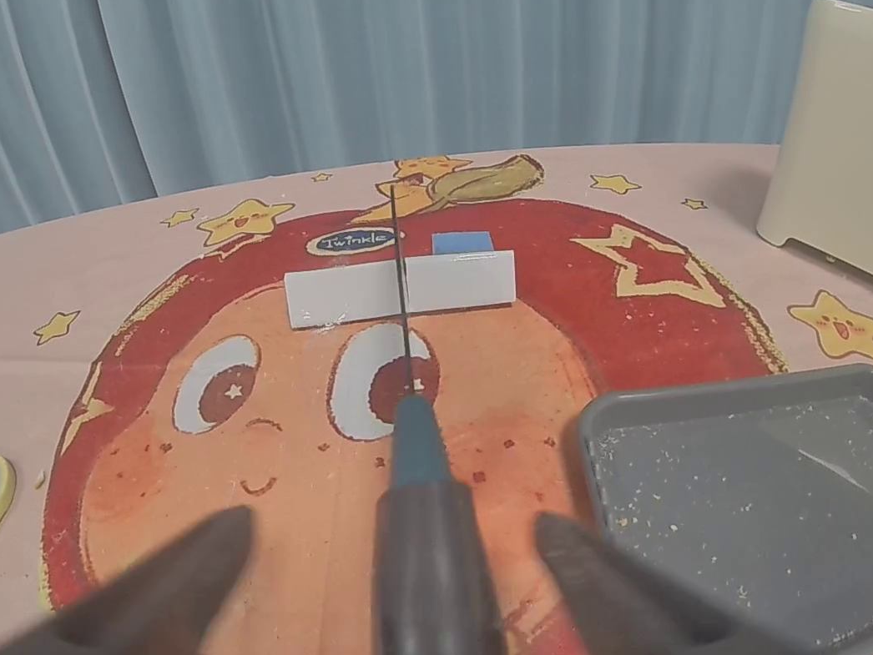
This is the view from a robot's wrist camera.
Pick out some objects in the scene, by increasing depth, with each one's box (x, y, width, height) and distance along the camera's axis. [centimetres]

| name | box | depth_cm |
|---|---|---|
| white rectangular block | [285, 250, 232, 79] | 21.4 |
| blue block | [431, 231, 63, 23] | 27.4 |

